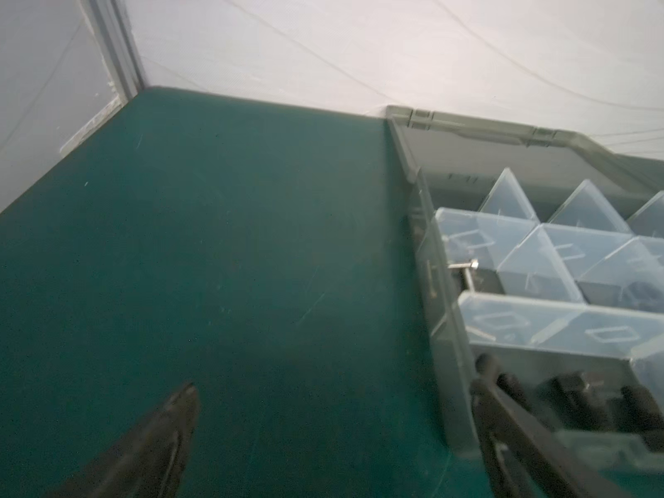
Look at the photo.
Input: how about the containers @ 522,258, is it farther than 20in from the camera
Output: No.
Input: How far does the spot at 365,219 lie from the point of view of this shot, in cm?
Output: Approx. 26.4cm.
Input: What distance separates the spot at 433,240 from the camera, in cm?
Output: Approx. 19.0cm.
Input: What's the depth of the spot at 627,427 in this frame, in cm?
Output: Approx. 16.9cm.
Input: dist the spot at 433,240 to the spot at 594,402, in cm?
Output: Approx. 12.5cm.
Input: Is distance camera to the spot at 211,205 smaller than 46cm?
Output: Yes.
